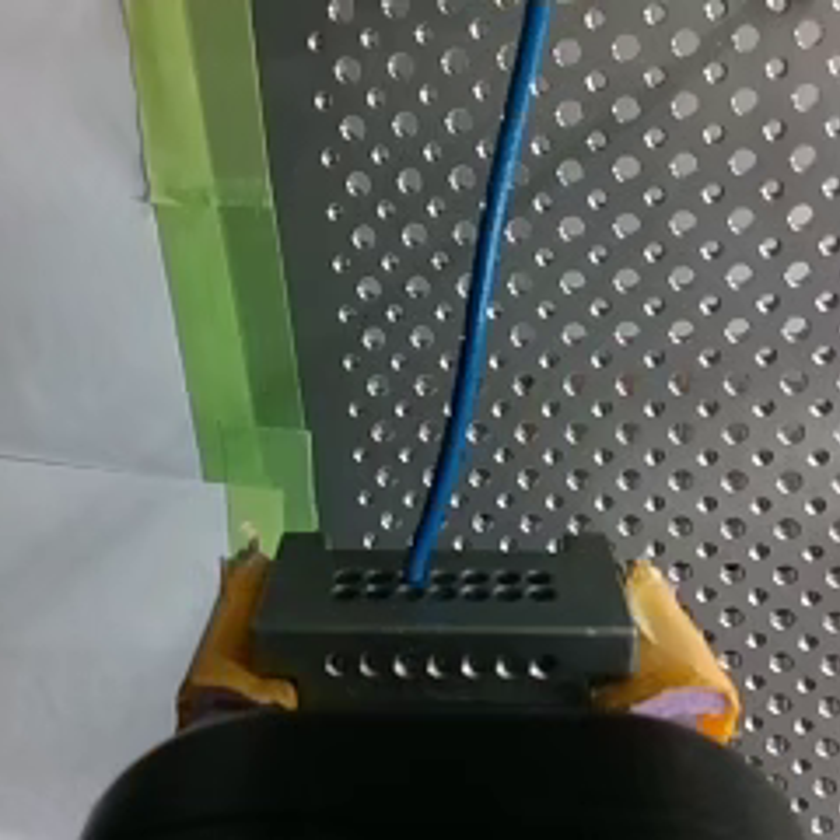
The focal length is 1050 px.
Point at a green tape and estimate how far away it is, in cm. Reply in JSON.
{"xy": [225, 351], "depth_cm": 43.5}
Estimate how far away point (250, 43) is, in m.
0.388
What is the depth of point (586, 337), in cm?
40.3
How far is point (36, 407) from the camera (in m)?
0.467
